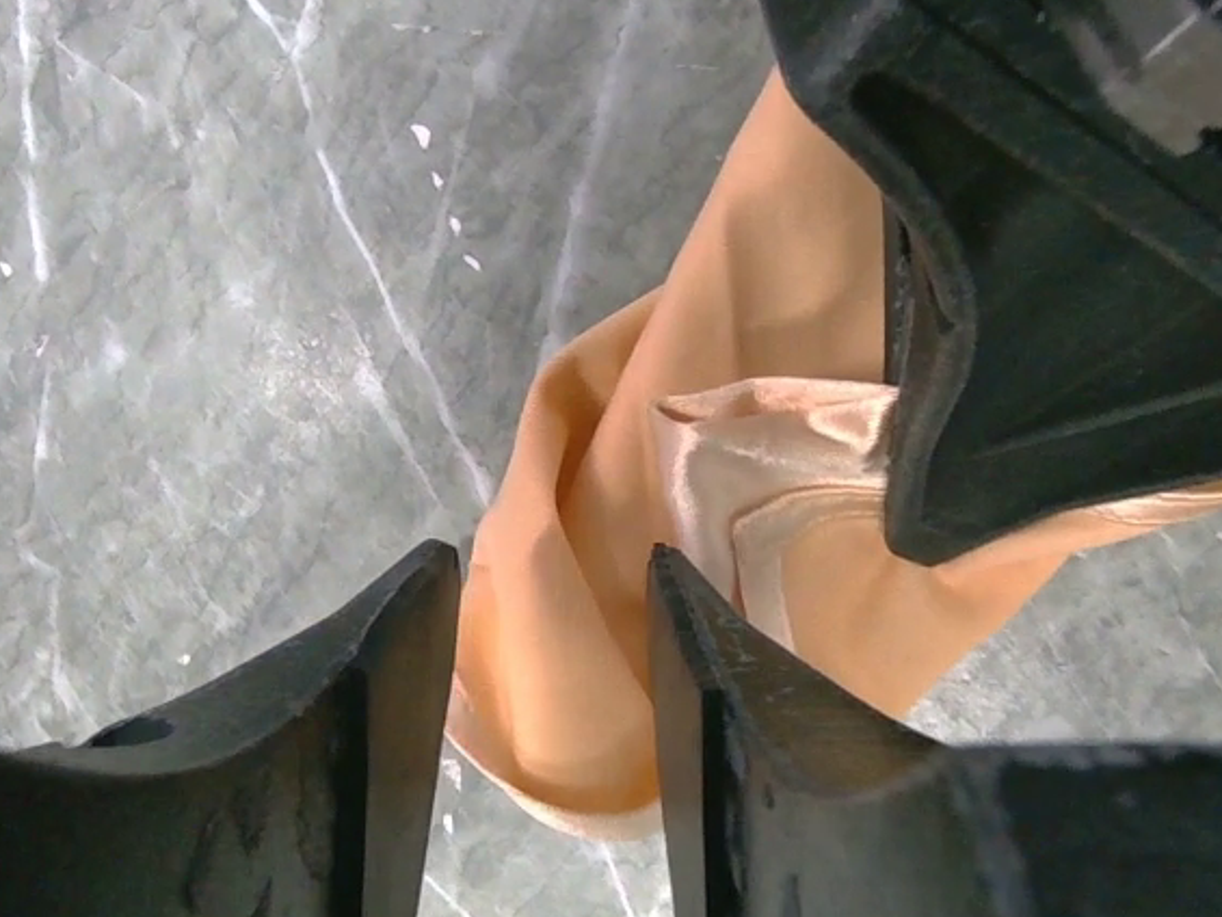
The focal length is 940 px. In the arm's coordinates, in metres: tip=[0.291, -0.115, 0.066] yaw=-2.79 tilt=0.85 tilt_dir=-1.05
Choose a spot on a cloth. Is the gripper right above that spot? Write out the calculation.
Cloth: pixel (708, 409)
Going straight down, the gripper lands at: (578, 538)
Offset right in the picture ≈ 0.024 m
Offset up in the picture ≈ 0.024 m
Picture right, in the arm's axes = (cos(yaw), sin(yaw)) = (cos(-2.79), sin(-2.79)) = (-0.939, -0.344)
Picture up, in the arm's axes = (-sin(yaw), cos(yaw)) = (0.344, -0.939)
Move = offset right × picture right + offset up × picture up = 0.024 × (-0.939, -0.344) + 0.024 × (0.344, -0.939) = (-0.014, -0.031) m
Target = tip + move = (0.291, -0.115) + (-0.014, -0.031) = (0.277, -0.146) m
Distance to move = √((-0.014)² + (-0.031)²) = 0.034 m
Lined up (within 0.02 m)? 0.034 ≥ 0.02, so no
